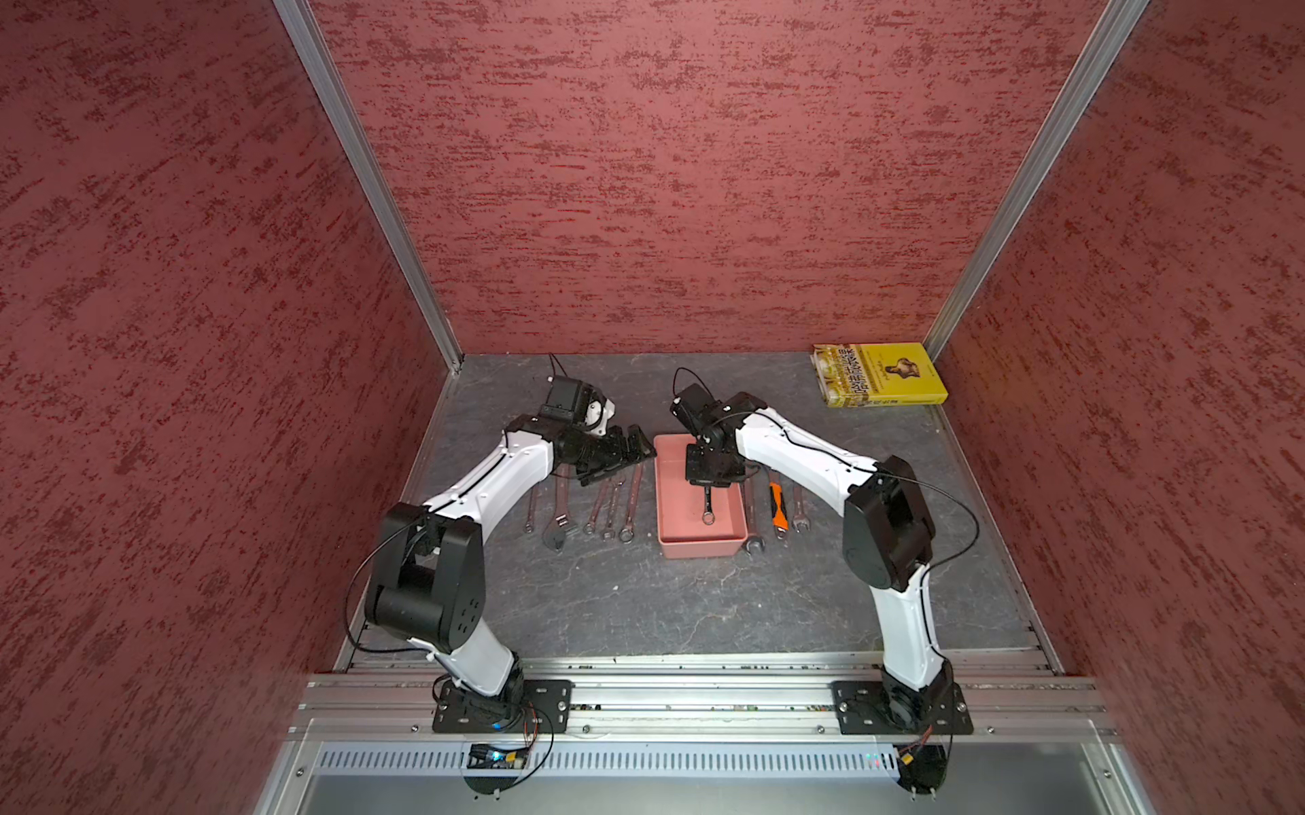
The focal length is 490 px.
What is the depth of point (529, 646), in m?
0.815
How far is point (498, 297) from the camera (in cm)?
113.0
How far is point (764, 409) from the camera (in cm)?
67.1
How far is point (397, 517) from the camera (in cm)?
46.8
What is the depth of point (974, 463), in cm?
108.0
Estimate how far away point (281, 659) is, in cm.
72.1
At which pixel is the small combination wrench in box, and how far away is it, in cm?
(529, 528), 94.3 cm
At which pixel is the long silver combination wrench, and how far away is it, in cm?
(754, 539), 92.8 cm
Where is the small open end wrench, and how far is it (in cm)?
(608, 532), 93.5 cm
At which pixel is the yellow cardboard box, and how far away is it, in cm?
(899, 373), 116.7 cm
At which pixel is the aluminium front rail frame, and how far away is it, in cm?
(639, 733), 73.9 cm
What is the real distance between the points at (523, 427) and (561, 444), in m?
0.055
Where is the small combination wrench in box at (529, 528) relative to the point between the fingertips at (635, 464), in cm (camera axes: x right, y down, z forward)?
-20.7, 12.8, 5.2
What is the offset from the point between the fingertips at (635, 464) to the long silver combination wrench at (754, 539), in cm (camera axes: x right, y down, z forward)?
22.1, 14.5, 3.6
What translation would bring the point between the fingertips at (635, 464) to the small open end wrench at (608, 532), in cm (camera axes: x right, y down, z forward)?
-5.5, 13.5, 4.3
